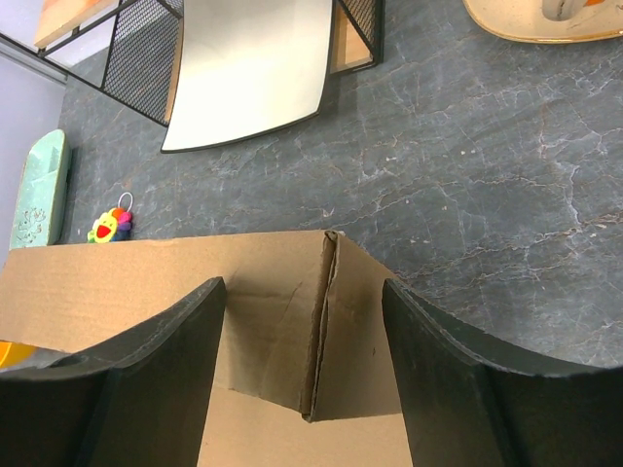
If you cut the photo in half but wanted to keep the flower toy near x=113, y=226, which half would you throw away, right or left?
(1) left
(2) right
2
Say the flower toy near x=113, y=226 is blown leftward. Does it drift toward the middle or the edge of the image?
(1) the middle
(2) the edge
2
